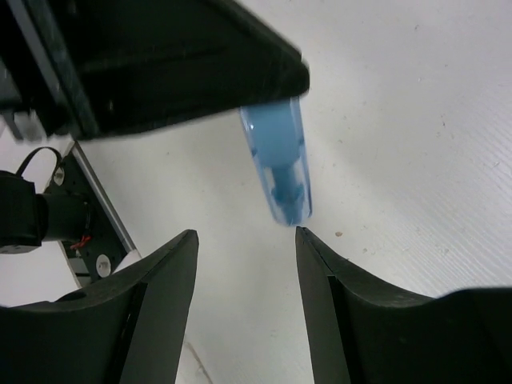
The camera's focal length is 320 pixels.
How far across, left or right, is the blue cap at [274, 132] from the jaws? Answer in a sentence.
The left/right gap between the gripper fingers and the blue cap at [274, 132] measures 13 mm to the right.
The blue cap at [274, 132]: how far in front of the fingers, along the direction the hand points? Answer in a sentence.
Moving straight along its axis, the tool tip reaches the level of the blue cap at [274, 132] after 27 mm.
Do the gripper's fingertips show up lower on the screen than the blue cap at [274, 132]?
Yes.
